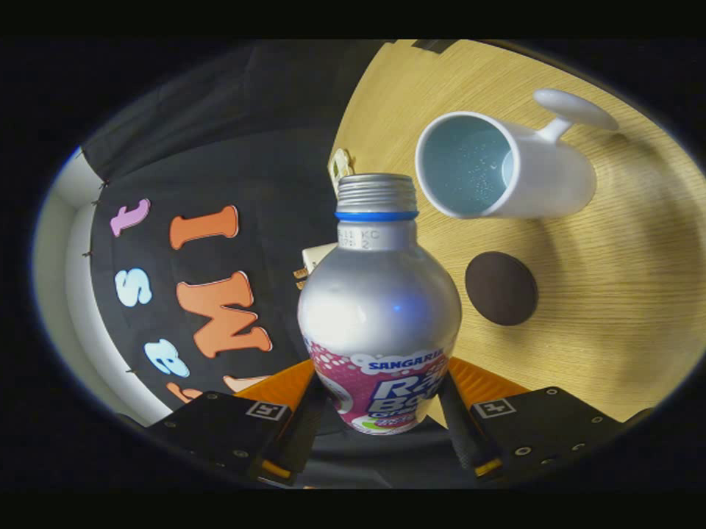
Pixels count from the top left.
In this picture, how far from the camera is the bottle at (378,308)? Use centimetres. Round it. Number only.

7

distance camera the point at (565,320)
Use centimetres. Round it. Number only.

12

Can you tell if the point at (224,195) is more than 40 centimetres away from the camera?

yes

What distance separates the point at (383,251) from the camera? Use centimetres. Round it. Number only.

8

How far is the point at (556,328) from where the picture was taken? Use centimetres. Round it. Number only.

12

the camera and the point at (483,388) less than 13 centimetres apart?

yes

